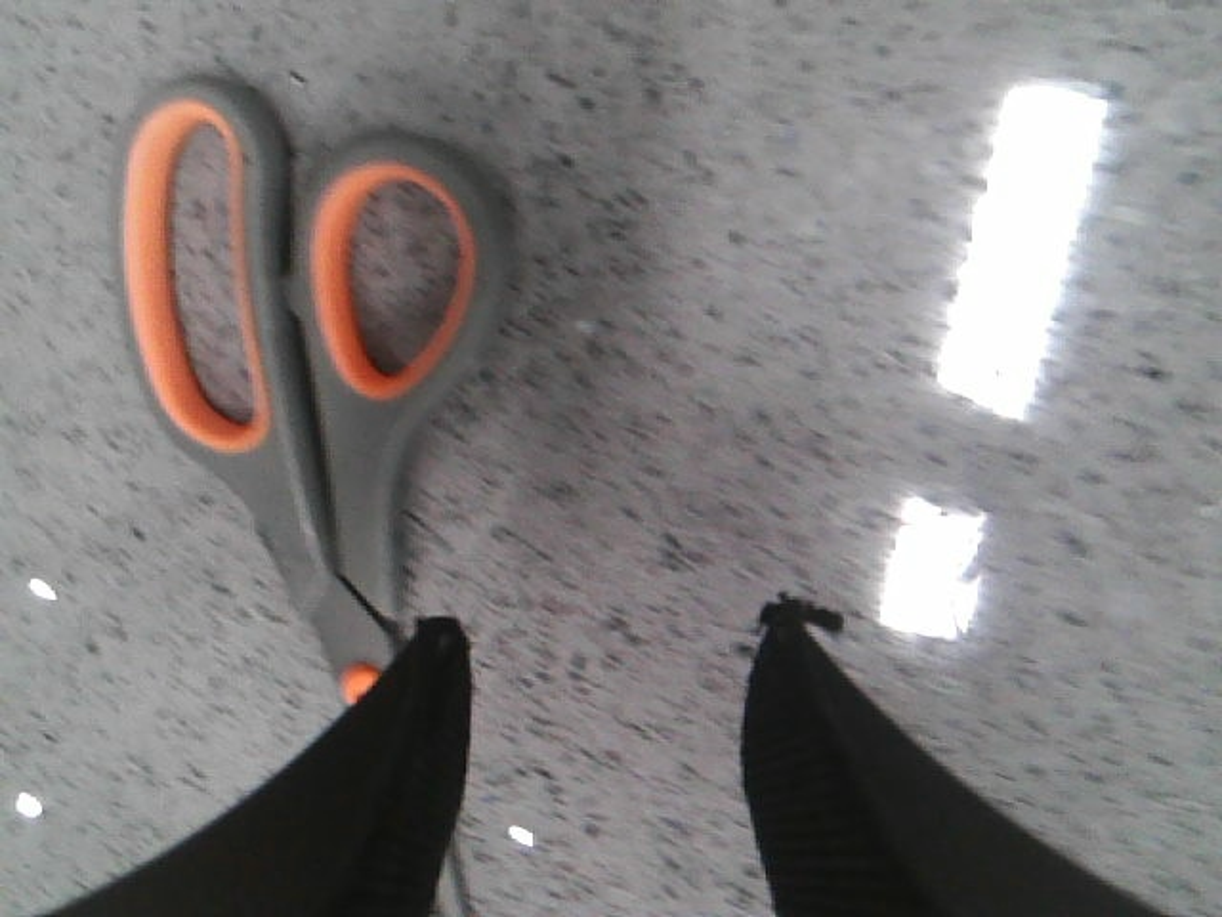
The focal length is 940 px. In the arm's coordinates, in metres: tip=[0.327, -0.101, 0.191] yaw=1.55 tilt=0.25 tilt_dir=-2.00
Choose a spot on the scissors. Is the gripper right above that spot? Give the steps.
Scissors: pixel (316, 459)
Where the gripper would land: (684, 505)
Offset right in the picture ≈ -0.073 m
Offset up in the picture ≈ 0.003 m
Picture right, in the arm's axes = (cos(yaw), sin(yaw)) = (cos(1.55), sin(1.55)) = (0.021, 1.000)
Picture up, in the arm's axes = (-sin(yaw), cos(yaw)) = (-1.000, 0.021)
Move = offset right * picture right + offset up * picture up = -0.073 * (0.021, 1.000) + 0.003 * (-1.000, 0.021) = (-0.005, -0.073) m
Target = tip + move = (0.327, -0.101) + (-0.005, -0.073) = (0.322, -0.174) m
Distance to move = sqrt((-0.005)^2 + (-0.073)^2) = 0.073 m
Lined up (within 0.02 m)? 0.073 >= 0.02, so no
